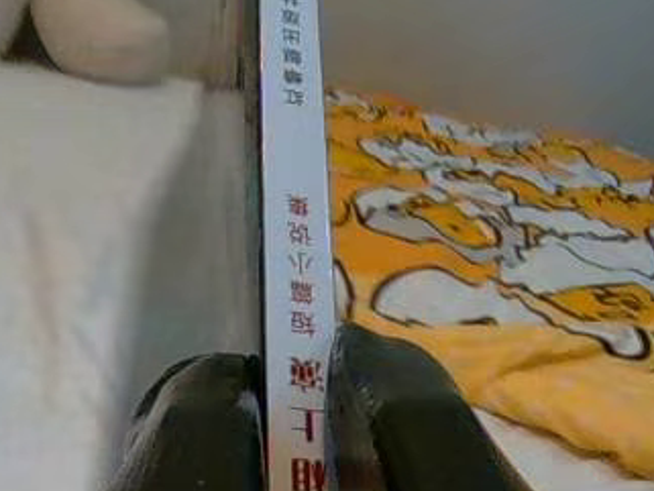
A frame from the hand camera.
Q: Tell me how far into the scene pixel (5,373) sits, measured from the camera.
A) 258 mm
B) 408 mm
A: B)
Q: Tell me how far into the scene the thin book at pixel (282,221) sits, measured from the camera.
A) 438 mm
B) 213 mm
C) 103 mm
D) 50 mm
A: C)
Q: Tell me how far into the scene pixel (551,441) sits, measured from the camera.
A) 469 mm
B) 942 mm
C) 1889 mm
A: A)
